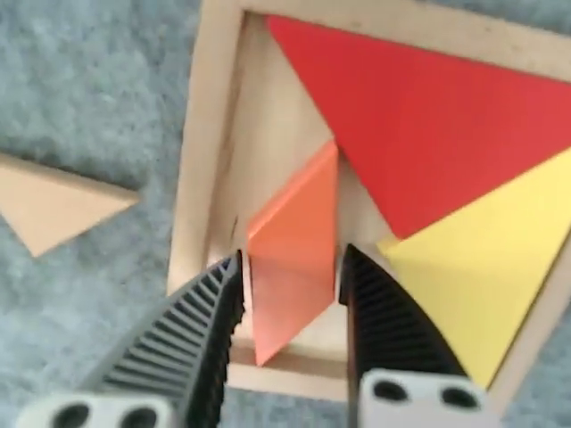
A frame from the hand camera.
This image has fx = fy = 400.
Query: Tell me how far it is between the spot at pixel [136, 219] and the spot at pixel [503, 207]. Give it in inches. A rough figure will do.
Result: 4
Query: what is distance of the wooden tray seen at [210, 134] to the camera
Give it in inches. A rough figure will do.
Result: 4
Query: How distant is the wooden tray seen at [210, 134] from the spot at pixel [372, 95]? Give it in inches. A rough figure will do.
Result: 2
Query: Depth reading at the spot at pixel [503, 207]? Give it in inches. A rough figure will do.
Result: 5
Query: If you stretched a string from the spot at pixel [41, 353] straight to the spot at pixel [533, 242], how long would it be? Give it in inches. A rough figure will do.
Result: 7
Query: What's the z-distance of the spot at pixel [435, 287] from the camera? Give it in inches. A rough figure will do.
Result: 5
